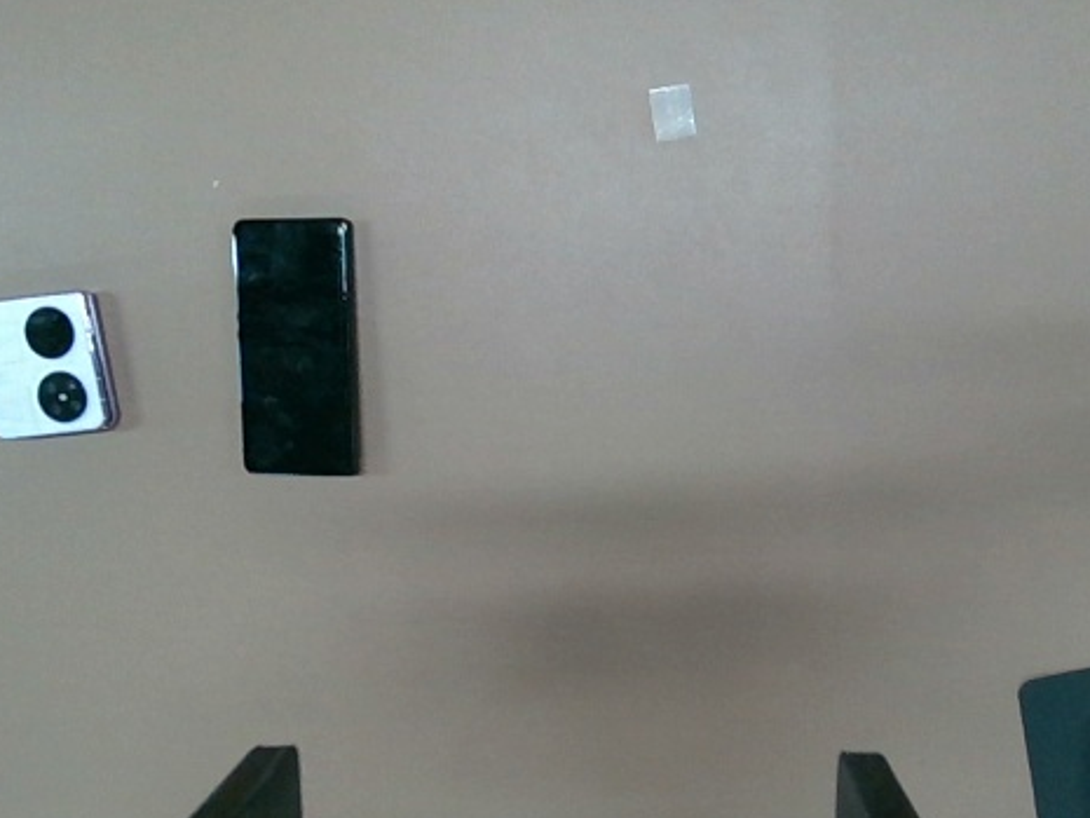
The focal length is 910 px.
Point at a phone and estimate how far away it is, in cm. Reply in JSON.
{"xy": [296, 263], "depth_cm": 54.5}
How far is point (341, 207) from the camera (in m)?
0.547
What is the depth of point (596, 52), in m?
0.525
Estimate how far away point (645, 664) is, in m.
0.578
